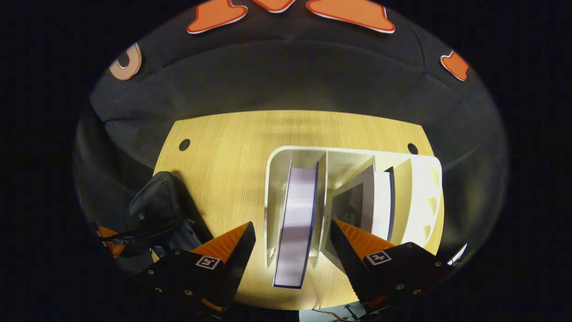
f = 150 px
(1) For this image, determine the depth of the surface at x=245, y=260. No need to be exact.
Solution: Approx. 4 inches
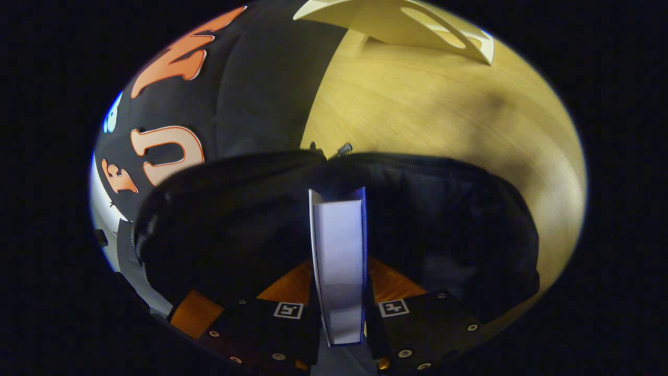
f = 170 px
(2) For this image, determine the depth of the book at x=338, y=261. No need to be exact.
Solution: Approx. 4 inches
